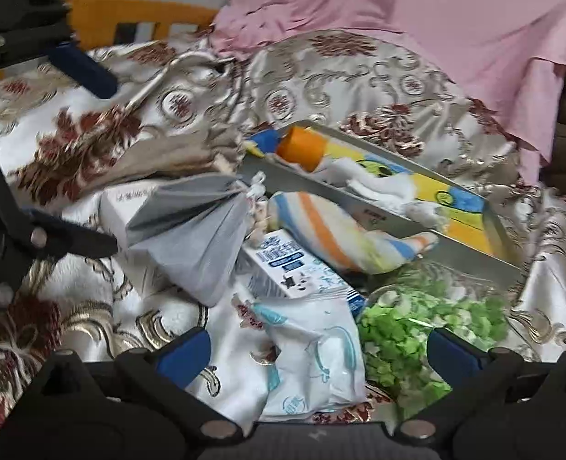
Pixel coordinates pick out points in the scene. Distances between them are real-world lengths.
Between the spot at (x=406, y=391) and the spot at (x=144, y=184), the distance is 10 inches.
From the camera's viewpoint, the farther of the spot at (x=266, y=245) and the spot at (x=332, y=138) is the spot at (x=332, y=138).
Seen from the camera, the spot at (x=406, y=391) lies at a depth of 8 inches.
